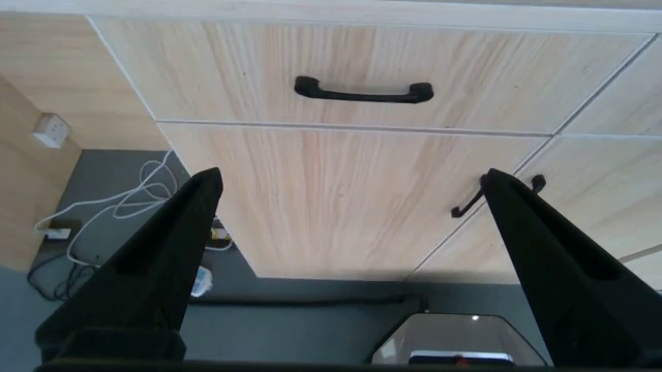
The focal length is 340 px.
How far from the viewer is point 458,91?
324mm

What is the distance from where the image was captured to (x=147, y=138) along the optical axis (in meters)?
1.08

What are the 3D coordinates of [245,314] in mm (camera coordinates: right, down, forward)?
(-239, 348, 950)

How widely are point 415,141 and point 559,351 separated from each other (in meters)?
0.32

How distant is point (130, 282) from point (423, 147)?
14.40 inches

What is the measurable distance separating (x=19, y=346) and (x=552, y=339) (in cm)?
124.1

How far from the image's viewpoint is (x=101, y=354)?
0.211ft

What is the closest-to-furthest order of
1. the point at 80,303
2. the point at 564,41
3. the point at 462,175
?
the point at 80,303
the point at 564,41
the point at 462,175

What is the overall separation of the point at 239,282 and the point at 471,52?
2.889 ft

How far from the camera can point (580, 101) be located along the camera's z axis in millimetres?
336

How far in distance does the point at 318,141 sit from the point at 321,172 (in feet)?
0.23

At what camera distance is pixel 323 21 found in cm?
26.1

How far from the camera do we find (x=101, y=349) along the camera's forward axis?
0.211ft

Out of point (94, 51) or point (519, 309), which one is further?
point (519, 309)

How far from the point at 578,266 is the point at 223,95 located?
0.32m

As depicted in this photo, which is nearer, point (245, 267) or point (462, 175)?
point (462, 175)

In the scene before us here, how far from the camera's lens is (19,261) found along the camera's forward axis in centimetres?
93.7

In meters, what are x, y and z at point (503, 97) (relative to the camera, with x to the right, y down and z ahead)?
(0.165, -0.088, 0.332)

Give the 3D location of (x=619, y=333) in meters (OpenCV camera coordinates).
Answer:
(0.059, 0.030, 0.071)

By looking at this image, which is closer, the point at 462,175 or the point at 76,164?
the point at 462,175

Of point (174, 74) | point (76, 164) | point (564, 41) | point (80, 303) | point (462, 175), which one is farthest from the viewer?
point (76, 164)

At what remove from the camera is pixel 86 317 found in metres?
0.07

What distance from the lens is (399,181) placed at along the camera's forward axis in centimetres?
47.4
